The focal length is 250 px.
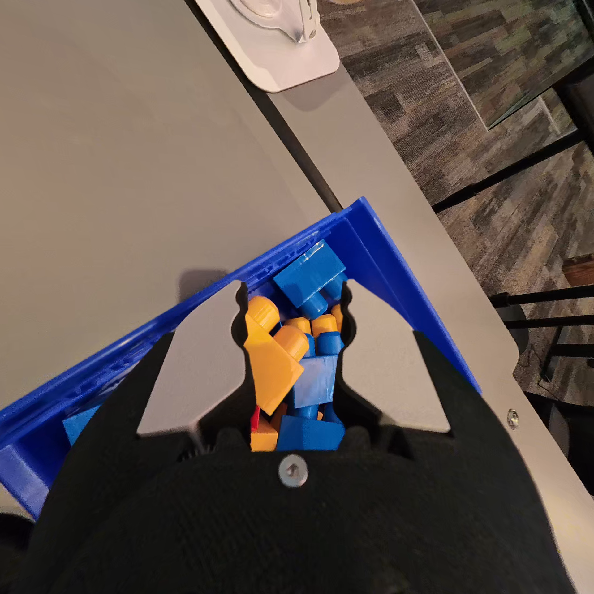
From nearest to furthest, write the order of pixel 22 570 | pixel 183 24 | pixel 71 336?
pixel 22 570
pixel 71 336
pixel 183 24

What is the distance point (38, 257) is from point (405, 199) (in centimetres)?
43.4

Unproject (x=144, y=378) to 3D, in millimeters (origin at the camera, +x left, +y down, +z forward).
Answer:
(45, 24, 74)

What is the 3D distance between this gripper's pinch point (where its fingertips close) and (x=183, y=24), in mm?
348

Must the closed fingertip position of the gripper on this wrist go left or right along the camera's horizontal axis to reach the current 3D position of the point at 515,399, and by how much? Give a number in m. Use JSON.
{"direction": "right", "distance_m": 0.419}

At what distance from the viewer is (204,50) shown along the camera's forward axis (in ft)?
0.929

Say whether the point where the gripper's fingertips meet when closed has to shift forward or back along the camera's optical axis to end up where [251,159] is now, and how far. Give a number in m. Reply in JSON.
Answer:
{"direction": "forward", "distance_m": 0.142}

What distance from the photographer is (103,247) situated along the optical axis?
0.216 m

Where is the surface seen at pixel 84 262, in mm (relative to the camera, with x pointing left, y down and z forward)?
(178, -29, 209)

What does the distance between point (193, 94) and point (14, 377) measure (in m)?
0.306

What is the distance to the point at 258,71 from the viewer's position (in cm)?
30.4

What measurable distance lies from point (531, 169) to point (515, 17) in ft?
6.300

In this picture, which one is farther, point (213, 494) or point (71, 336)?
point (71, 336)

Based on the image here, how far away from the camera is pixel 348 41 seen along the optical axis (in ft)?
4.872

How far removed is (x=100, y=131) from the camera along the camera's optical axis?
0.228 metres

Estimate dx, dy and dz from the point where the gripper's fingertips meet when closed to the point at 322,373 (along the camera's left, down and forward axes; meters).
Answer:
(-0.022, 0.071, 0.063)

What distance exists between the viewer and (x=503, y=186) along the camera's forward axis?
6.406 ft

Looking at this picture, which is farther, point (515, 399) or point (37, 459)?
point (515, 399)

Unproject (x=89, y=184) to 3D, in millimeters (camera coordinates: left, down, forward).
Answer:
(182, -98, 219)

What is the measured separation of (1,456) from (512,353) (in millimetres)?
618

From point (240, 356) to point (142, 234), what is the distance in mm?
208

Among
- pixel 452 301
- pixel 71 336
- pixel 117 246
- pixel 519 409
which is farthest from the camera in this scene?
pixel 519 409

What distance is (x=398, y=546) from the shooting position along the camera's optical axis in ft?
0.134

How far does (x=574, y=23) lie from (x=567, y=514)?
6272 millimetres

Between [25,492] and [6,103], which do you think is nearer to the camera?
[25,492]

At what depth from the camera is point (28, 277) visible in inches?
7.60

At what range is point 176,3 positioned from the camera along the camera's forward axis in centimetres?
27.8
